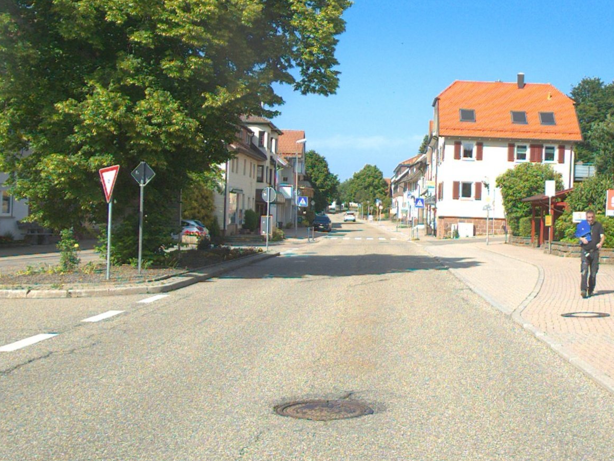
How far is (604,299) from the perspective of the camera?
17288 mm

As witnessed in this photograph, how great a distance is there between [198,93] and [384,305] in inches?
289

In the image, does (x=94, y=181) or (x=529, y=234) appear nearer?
(x=94, y=181)

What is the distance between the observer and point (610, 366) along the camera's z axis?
29.0ft

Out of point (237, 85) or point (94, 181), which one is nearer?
point (237, 85)

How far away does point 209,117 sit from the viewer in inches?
790

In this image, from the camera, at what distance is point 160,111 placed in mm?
19206

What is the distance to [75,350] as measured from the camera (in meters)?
10.5

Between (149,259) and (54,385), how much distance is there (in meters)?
14.3

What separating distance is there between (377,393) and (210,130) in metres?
14.8

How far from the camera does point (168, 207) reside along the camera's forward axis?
25372 millimetres

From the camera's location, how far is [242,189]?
63.7 meters

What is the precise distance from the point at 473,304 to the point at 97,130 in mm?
8850

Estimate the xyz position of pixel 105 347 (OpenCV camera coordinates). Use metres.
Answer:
(-2.48, 1.37, 10.88)

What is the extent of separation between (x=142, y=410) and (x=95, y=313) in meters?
8.04

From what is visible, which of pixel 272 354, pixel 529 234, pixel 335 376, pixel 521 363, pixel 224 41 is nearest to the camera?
pixel 335 376

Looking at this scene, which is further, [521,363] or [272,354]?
[272,354]

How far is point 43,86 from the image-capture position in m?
20.1

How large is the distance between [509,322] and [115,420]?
25.5ft

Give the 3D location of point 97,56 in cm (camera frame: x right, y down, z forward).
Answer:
(-530, -421, 2223)

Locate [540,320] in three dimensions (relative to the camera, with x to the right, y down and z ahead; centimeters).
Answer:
(374, 138, 1341)

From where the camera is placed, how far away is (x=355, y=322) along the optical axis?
522 inches

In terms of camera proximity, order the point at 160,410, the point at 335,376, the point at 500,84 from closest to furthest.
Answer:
the point at 160,410
the point at 335,376
the point at 500,84
